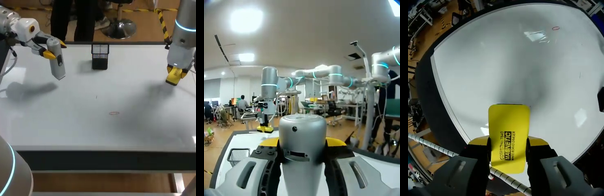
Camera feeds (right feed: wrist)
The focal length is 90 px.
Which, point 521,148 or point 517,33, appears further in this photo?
point 517,33

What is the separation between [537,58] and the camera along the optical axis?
16.8 centimetres

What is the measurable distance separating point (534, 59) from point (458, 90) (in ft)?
0.604

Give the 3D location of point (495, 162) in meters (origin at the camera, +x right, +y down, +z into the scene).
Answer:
(-0.014, 0.080, 0.086)

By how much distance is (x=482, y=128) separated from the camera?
17.6 cm

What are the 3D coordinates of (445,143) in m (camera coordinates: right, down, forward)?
(-0.181, 0.134, 0.183)

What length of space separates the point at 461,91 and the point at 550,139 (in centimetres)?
23.7

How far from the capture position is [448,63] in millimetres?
176

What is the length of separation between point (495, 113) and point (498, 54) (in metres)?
0.137

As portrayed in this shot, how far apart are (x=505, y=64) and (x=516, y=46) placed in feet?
0.172

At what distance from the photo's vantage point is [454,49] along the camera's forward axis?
175 millimetres

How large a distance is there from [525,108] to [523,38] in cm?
17.4

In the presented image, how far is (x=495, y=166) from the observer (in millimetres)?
87

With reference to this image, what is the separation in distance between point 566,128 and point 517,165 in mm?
162

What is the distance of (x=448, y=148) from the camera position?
7.21 inches

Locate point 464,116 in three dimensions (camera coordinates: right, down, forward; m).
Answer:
(-0.095, 0.041, 0.177)

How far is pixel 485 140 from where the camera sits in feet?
0.271

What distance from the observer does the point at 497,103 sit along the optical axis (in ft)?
0.569

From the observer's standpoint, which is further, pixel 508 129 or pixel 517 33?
pixel 517 33

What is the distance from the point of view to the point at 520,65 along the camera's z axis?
0.170 meters
